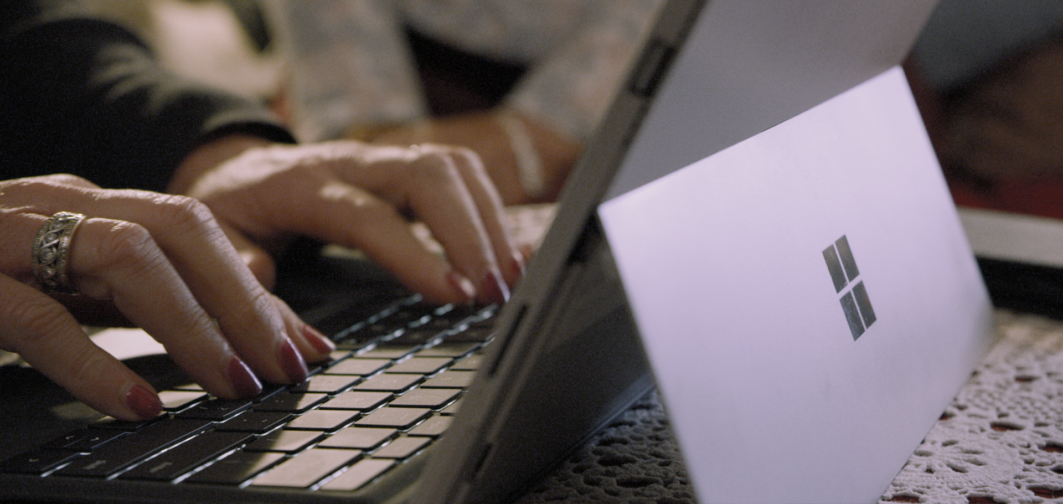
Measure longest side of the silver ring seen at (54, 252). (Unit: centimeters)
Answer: 2.0 cm
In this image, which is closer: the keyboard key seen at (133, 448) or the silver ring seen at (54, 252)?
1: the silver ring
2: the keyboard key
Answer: 2
